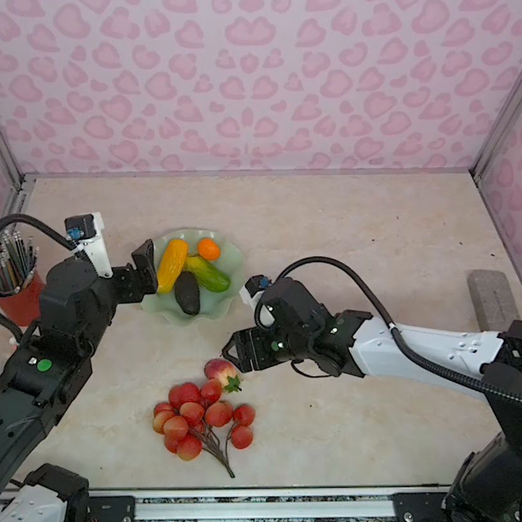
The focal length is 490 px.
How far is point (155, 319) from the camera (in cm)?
96.6
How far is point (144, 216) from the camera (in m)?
1.156
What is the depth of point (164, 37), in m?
0.994
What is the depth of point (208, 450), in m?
0.799
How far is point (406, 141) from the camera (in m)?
1.206
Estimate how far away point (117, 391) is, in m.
0.885
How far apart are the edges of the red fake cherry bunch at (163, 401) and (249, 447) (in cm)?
16.4
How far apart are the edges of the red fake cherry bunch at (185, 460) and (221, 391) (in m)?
0.121
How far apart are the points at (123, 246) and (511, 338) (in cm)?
80.2
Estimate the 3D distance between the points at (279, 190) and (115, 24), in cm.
53.4
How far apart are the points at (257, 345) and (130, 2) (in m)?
0.683
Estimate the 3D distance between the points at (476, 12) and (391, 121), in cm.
28.5
